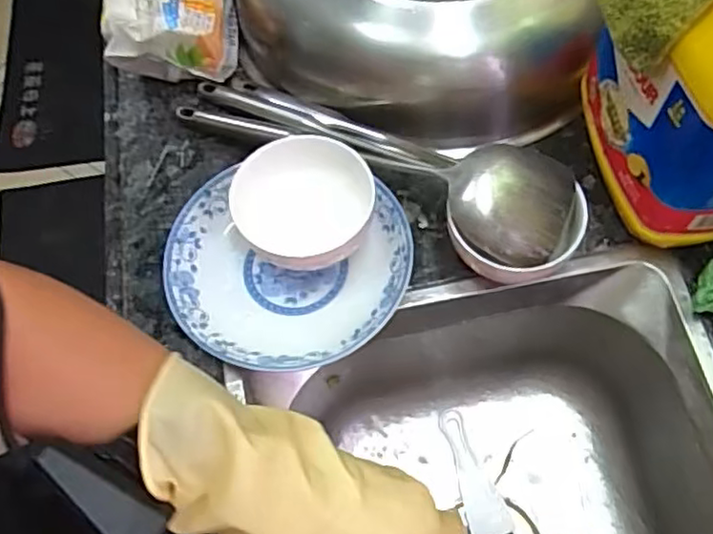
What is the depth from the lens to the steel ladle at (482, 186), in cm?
55.7
